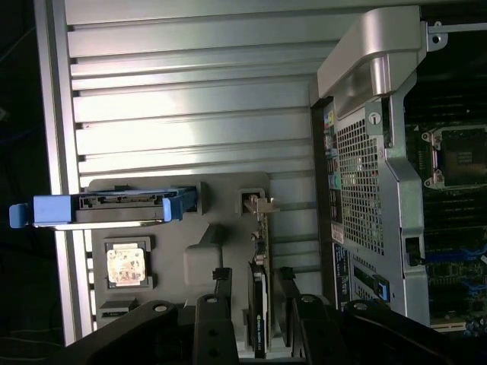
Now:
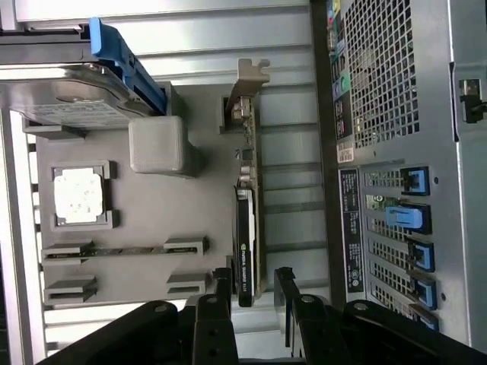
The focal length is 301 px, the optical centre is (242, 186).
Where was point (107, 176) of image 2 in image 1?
[148, 249]
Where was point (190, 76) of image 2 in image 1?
[213, 164]
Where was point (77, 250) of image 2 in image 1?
[126, 309]
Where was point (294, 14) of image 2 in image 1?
[297, 114]
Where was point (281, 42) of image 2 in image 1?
[286, 136]
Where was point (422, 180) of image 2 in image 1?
[385, 292]
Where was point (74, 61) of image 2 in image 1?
[149, 219]
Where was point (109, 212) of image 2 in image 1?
[150, 277]
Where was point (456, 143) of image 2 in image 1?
[403, 279]
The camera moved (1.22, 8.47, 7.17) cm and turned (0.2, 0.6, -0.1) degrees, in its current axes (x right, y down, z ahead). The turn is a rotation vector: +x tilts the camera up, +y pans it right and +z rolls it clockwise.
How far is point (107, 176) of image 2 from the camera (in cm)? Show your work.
Same point in image 1: (148, 249)
Lens distortion: small
With the camera's turn undone = (148, 249) rotated by (-0.2, -0.6, 0.1) degrees = (144, 250)
Disparity in y = 250 - 176 = 74 px
Pixels from centre = 250 - 186 = 64 px
Depth = (focal length * move down - pixels from centre * move ahead) / disparity = (301 * 8.47 - 64 * 7.17) / 74 = (2549.47 - 458.88) / 74 = 2090.59 / 74 = 28.3 cm
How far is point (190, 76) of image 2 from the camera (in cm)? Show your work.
Same point in image 1: (213, 164)
Lens distortion: small
With the camera's turn undone = (213, 164) rotated by (-0.2, -0.6, 0.1) degrees = (210, 165)
Disparity in y = 165 - 76 = 89 px
Pixels from centre = 165 - 186 = -21 px
Depth = (focal length * move down - pixels from centre * move ahead) / disparity = (301 * 8.47 - (-21) * 7.17) / 89 = (2549.47 - (-150.57)) / 89 = 2700.04 / 89 = 30.3 cm
